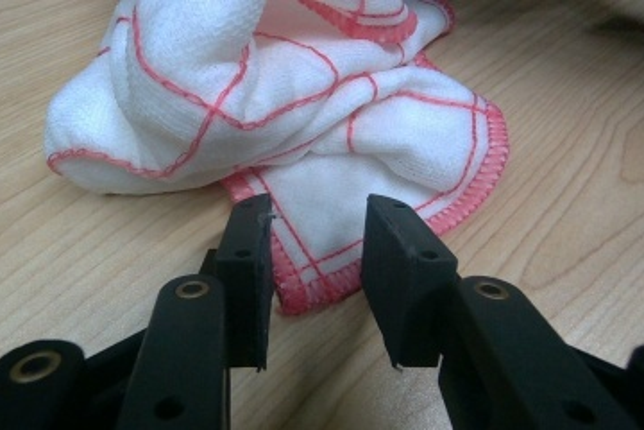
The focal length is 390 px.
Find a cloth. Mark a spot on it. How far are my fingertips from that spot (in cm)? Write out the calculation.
Where the fingertips would meet: pixel (318, 237), depth ≈ 11.2 cm
Cloth: pixel (281, 97), depth ≈ 9.0 cm
Forward = object depth − fingertip depth = 9.0 − 11.2 = -2.2 cm
Right of the fingertips ≈ -1.1 cm
Down from the fingertips ≈ -3.4 cm
Straight-line distance = √(forward² + right² + down²) = √((-2.2)² + (-1.1)² + (-3.4)²) = 4.2 cm
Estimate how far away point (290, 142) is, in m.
0.11
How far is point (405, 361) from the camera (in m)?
0.08
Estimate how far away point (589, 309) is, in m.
0.11
